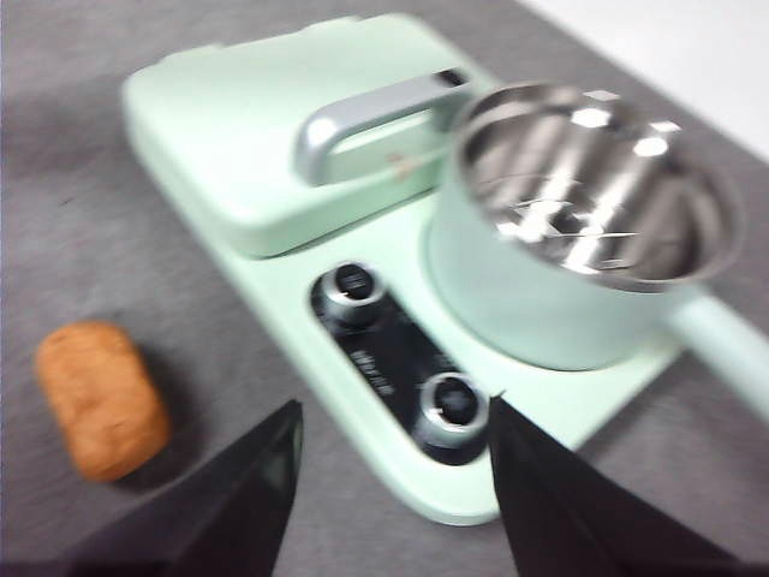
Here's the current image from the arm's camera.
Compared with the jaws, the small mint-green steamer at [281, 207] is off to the left.
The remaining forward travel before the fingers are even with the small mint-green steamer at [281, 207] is 20.2 centimeters.
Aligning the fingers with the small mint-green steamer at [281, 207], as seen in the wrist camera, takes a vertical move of 0.2 centimeters up.
